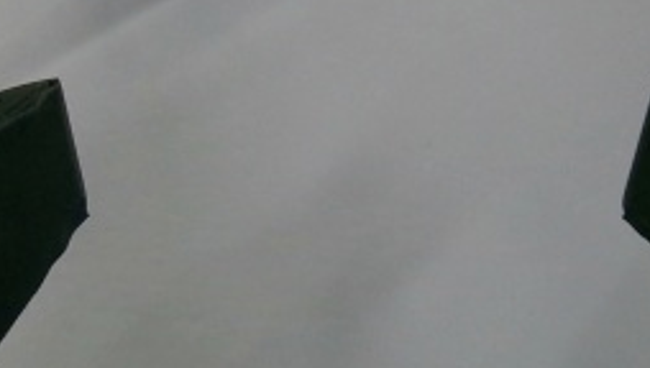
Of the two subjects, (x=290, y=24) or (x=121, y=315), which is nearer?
(x=121, y=315)

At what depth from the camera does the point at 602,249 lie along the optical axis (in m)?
0.195

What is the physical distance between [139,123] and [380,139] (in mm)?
91

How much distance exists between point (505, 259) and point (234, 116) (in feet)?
0.366

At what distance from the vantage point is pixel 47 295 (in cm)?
17.5

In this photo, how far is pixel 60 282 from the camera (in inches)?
6.99

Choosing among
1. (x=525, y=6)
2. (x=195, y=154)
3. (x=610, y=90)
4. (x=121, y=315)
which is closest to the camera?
(x=121, y=315)

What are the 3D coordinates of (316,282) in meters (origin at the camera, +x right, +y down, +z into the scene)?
(-0.003, 0.032, 0.184)

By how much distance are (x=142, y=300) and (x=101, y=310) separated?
13 mm

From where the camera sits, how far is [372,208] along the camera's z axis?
198 mm

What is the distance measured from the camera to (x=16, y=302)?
2.91 inches

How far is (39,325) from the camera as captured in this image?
17.1 cm

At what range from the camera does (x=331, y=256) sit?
188 millimetres

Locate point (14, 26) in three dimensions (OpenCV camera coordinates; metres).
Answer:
(-0.130, -0.066, 0.225)

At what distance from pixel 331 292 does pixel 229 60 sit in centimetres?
10.4

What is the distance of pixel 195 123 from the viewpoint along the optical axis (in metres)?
0.209

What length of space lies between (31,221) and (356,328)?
120mm

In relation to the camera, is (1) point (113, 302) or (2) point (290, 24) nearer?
(1) point (113, 302)

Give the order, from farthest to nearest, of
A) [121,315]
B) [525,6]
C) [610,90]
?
[525,6] → [610,90] → [121,315]

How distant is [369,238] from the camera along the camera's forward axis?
0.192m

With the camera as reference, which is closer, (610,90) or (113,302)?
(113,302)

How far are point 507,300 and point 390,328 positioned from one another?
0.041 metres

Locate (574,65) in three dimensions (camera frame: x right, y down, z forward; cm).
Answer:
(10.6, -5.1, 23.4)
